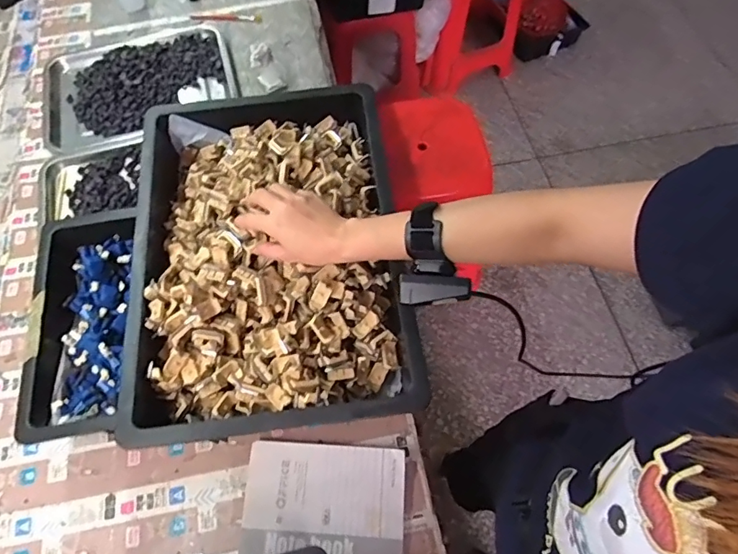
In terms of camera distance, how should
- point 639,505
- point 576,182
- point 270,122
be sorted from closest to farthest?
point 639,505 < point 270,122 < point 576,182

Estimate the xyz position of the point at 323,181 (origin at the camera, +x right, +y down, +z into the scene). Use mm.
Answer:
(-57, -118, 591)

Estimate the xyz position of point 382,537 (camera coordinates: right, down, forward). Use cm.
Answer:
(1.6, 31.8, 58.6)

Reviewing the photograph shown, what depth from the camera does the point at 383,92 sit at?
1.957m

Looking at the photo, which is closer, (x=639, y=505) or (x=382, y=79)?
(x=639, y=505)

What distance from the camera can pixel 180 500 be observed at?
61.9 centimetres

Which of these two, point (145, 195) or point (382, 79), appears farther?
point (382, 79)

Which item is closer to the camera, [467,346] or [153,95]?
[153,95]

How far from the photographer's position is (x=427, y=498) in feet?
2.026

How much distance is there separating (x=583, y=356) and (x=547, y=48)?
145.1 cm

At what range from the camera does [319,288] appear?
21.31 inches

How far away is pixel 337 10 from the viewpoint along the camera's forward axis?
152.2 centimetres

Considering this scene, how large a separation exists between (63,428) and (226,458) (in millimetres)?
201

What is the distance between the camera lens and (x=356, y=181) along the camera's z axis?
2.079 ft

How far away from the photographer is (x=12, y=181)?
0.853m

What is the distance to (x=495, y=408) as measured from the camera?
1.448m

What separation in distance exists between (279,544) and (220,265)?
0.349 meters

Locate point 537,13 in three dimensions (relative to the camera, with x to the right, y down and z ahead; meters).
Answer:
(0.769, -1.198, 2.209)

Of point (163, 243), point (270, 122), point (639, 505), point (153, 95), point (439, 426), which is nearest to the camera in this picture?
point (639, 505)

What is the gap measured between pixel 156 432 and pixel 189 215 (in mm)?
286

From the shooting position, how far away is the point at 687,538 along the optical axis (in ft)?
0.665

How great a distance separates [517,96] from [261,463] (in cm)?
195.6

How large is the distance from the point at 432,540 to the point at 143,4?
3.968ft
